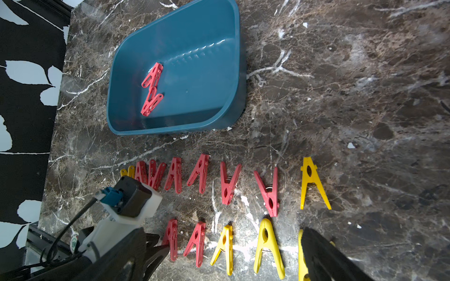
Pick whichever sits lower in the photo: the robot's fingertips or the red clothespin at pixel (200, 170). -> The robot's fingertips.
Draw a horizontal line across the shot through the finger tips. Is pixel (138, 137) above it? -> Yep.
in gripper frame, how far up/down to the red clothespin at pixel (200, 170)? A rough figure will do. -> 0.05 meters down.
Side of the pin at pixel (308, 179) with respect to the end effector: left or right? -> Right.
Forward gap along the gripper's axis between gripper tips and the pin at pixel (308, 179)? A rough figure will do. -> Approx. 0.08 meters.
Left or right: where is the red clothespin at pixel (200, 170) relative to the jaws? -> Left.
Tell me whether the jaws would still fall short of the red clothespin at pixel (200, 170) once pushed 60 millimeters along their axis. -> Yep.
